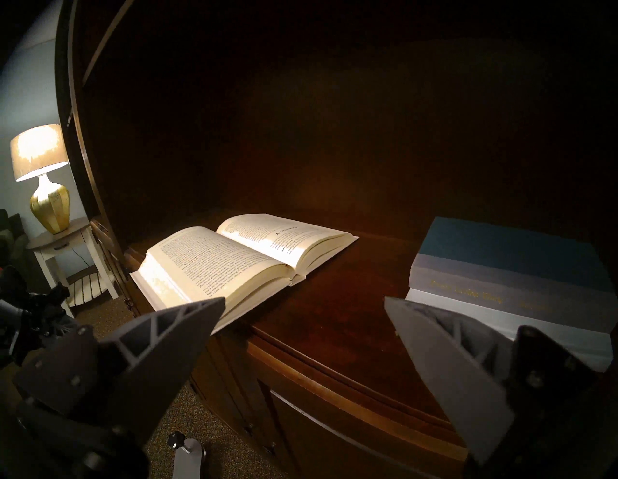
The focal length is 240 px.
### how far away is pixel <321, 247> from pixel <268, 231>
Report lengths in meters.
0.104

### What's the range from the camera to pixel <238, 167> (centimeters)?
60.5

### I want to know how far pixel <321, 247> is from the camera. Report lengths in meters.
0.362

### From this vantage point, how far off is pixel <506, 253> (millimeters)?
246

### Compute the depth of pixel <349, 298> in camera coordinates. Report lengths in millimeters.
292

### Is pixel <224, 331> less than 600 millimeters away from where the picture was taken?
yep

